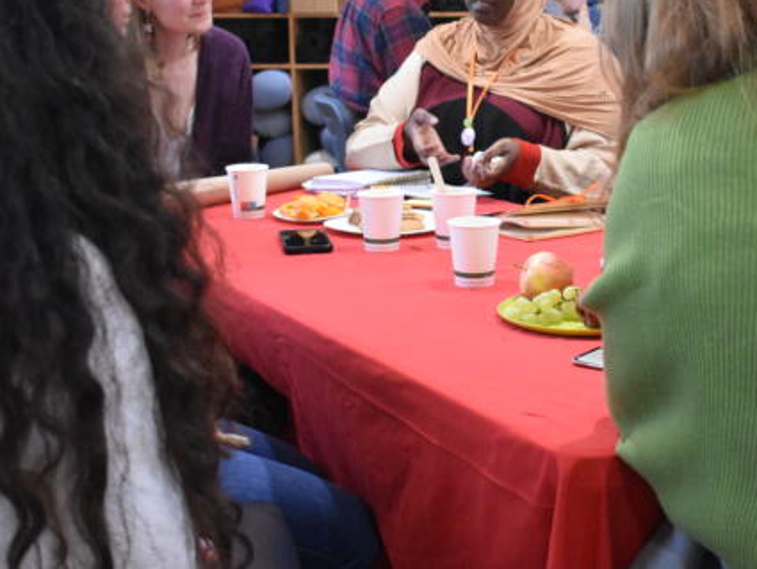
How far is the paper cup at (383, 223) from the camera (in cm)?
219.7
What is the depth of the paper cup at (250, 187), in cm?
255.9
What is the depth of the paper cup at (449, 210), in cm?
223.0
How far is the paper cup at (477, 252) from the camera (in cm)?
190.3
